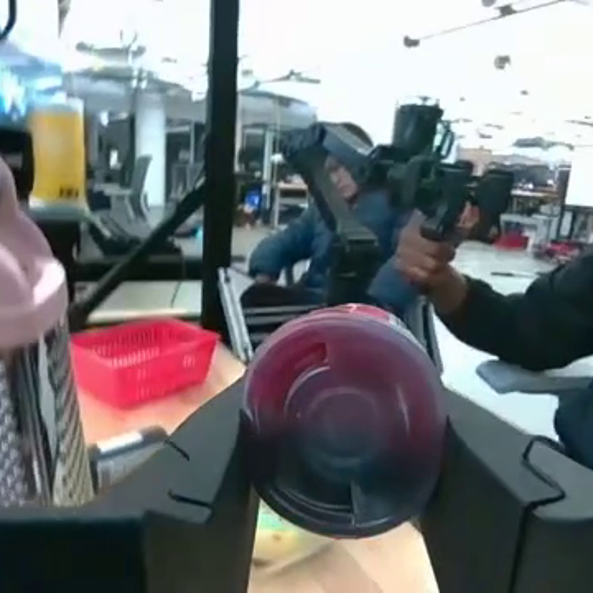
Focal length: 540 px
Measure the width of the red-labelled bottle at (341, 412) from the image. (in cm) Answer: About 3.2 centimetres.
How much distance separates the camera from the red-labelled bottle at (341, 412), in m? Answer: The depth is 0.081 metres.
